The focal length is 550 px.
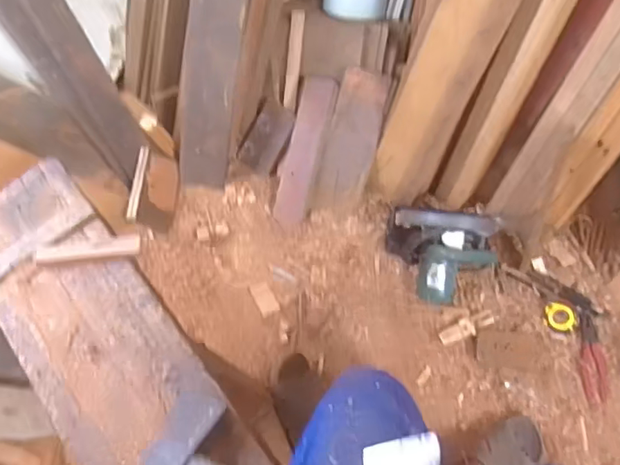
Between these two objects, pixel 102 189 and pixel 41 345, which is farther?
pixel 102 189

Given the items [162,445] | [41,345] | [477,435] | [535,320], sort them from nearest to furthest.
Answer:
[162,445], [41,345], [477,435], [535,320]

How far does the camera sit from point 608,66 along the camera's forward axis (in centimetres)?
101.0

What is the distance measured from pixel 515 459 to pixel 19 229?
1.02 m

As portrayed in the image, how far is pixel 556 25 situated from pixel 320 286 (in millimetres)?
759

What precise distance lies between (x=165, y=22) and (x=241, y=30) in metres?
0.25

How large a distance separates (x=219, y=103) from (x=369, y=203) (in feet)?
1.49

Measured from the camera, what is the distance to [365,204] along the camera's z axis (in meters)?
1.42

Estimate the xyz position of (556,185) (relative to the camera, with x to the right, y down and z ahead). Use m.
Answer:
(0.543, -0.103, 1.206)

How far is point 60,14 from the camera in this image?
4.006 feet

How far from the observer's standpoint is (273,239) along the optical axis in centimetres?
140.8

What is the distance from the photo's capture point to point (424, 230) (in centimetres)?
129.8

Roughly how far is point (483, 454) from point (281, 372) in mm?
452

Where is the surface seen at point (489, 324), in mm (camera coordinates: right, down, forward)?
(418, 215, 1275)

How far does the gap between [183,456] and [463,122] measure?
93.6cm

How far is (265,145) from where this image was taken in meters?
1.46

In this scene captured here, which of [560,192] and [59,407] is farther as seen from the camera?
[560,192]

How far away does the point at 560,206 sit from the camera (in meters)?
1.24

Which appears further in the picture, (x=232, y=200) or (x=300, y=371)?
(x=232, y=200)

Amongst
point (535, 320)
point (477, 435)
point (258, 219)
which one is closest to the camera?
point (477, 435)

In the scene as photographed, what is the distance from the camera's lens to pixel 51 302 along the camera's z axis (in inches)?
29.60

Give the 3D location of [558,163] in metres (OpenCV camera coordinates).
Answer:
(0.536, -0.148, 1.180)

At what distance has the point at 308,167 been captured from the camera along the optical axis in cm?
139.5
